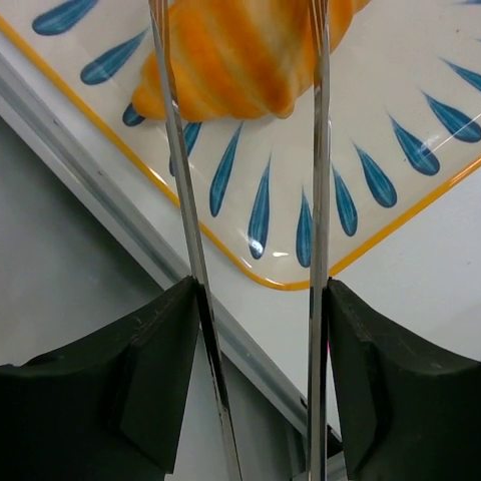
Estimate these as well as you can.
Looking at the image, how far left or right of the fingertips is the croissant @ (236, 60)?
left 0.013 meters
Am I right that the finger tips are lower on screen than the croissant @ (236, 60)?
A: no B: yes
B
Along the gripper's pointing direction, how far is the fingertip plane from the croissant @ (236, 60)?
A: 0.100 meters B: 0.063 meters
A
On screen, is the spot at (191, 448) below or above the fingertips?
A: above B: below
B
